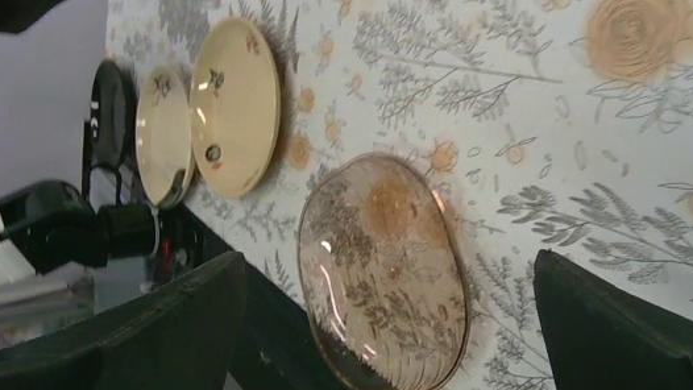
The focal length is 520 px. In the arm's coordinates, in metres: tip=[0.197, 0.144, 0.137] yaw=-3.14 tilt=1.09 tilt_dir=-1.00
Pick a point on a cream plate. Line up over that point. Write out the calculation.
Cream plate: pixel (233, 100)
Where the gripper would land: (587, 233)
Offset right in the picture ≈ -0.324 m
Offset up in the picture ≈ 0.095 m
Picture right, in the arm's axes = (cos(yaw), sin(yaw)) = (cos(-3.14), sin(-3.14)) = (-1.000, -0.002)
Picture up, in the arm's axes = (-sin(yaw), cos(yaw)) = (0.002, -1.000)
Move = offset right × picture right + offset up × picture up = -0.324 × (-1.000, -0.002) + 0.095 × (0.002, -1.000) = (0.324, -0.094) m
Target = tip + move = (0.197, 0.144) + (0.324, -0.094) = (0.521, 0.050) m
Distance to move = √(0.324² + (-0.094)²) = 0.337 m
Lined up before moving (within 0.02 m)? 0.337 ≥ 0.02, so no
